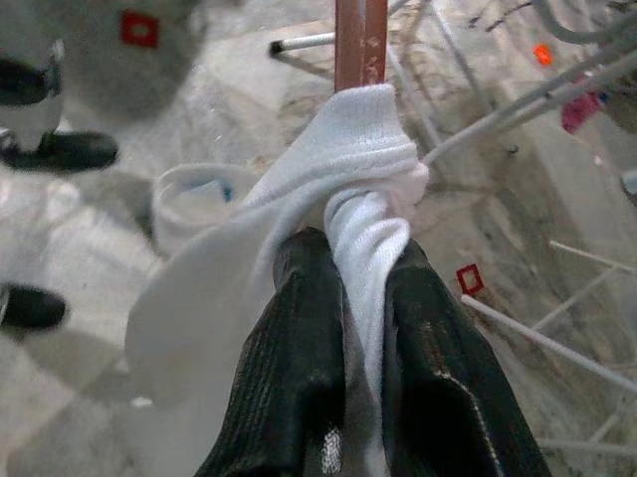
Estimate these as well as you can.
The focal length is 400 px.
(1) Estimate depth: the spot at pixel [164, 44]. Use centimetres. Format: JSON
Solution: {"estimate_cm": 87.9}
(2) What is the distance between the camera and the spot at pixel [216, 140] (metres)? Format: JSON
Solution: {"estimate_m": 0.876}
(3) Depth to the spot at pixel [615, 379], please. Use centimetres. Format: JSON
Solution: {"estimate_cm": 73.9}
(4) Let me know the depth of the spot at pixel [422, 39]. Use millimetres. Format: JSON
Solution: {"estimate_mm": 1148}
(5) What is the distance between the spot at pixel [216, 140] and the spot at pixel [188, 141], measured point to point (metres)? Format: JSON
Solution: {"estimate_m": 0.058}
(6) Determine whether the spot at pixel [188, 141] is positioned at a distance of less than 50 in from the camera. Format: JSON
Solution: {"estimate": true}
